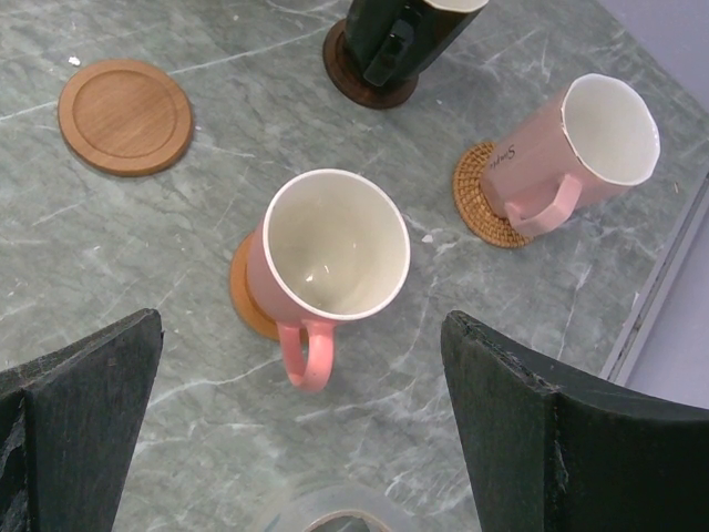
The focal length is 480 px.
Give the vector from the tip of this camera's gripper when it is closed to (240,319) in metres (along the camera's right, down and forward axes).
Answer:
(-0.063, 0.019, 0.182)

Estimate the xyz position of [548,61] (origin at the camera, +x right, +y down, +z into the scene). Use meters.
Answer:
(0.199, -0.211, 0.507)

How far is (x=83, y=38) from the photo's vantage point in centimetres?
33.6

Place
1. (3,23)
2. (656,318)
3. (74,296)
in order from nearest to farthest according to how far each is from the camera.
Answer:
(74,296) < (3,23) < (656,318)

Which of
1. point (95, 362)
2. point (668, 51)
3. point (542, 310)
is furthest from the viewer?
point (668, 51)

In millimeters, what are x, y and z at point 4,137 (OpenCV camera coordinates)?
(-234, -85, 301)

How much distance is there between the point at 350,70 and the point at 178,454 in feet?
1.058

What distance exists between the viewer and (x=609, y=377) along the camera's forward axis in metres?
0.451

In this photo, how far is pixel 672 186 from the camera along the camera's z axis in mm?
529

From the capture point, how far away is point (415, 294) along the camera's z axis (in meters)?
0.386

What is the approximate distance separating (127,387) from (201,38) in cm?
33.4

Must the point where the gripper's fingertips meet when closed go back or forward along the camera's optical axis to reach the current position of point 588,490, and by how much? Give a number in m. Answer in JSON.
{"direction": "back", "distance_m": 0.077}

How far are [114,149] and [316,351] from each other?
0.677 ft

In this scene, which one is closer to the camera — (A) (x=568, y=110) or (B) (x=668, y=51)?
(A) (x=568, y=110)

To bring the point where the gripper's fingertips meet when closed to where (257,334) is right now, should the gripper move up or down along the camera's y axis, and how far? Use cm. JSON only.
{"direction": "down", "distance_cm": 3.0}

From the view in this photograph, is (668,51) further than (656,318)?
Yes

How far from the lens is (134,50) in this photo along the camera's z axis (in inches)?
13.70

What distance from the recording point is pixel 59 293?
0.292 m

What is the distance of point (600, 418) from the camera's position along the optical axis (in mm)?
68

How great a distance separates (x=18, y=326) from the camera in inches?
11.00

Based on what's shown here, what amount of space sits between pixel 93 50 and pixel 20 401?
34.4 centimetres

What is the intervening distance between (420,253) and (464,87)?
0.575 ft

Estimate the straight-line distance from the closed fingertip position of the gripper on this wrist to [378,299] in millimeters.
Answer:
118

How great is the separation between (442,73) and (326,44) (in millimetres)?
115

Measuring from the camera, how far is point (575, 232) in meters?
0.464

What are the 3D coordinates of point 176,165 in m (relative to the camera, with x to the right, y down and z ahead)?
(-0.129, -0.073, 0.339)

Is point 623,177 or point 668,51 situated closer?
point 623,177
